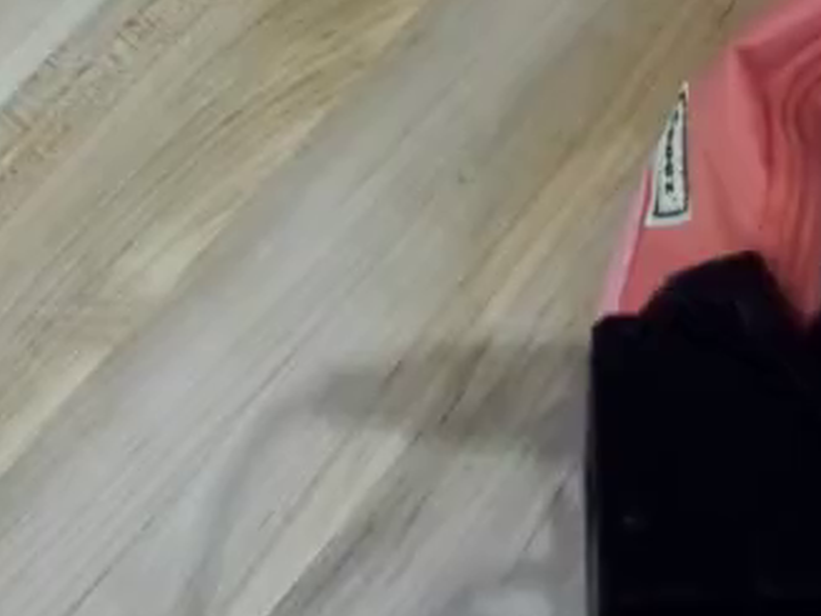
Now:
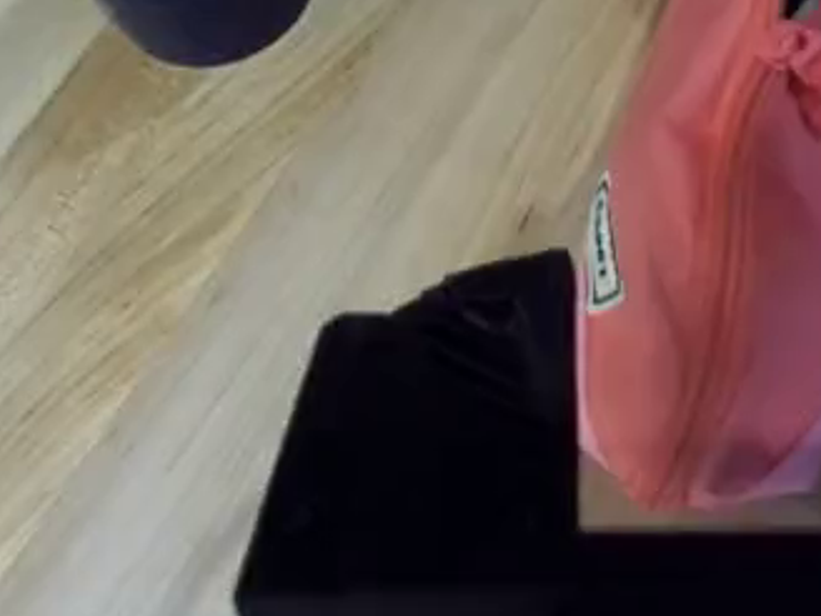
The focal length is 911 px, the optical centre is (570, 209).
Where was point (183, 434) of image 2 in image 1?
[370, 161]
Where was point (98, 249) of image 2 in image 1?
out of view
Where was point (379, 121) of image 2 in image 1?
out of view
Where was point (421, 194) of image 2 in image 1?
out of view
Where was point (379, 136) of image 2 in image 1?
out of view
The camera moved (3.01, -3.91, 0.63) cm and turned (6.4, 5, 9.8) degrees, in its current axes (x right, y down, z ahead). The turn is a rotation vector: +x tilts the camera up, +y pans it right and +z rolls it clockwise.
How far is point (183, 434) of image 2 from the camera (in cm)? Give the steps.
In image 1: (370, 161)
Lens distortion: small
Without the rotation = (370, 161) rotated by (-6.4, -5, -9.8) degrees = (288, 305)
Shift in y = 305 - 434 = -129 px
Pixels from centre = 305 - 209 = 96 px
Depth = (focal length * move down - pixels from centre * move ahead) / shift = (911 * (-3.91) - 96 * 0.63) / (-129) = (-3562.01 - 60.48) / (-129) = -3622.49 / (-129) = 28.1 cm
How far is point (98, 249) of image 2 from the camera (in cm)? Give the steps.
In image 1: out of view, so can't triangulate
Estimated depth: about 30.4 cm
